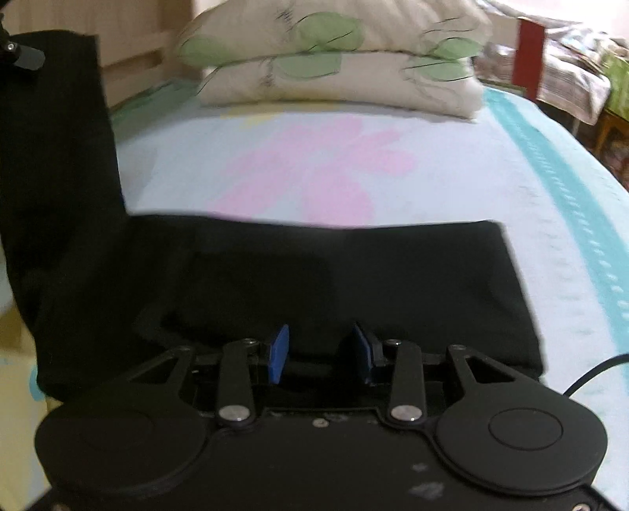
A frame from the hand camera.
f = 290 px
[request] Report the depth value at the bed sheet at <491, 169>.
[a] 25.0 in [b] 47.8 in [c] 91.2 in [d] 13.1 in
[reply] [d] 13.1 in
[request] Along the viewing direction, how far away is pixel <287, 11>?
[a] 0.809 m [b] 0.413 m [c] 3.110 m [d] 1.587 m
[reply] [b] 0.413 m
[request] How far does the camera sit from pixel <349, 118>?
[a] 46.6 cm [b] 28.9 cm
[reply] [a] 46.6 cm
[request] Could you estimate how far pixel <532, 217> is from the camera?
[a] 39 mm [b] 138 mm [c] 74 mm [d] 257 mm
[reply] [d] 257 mm
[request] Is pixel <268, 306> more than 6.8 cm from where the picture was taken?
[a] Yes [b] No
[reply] [a] Yes
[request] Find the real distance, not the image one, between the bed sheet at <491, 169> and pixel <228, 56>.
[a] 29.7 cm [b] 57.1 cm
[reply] [b] 57.1 cm
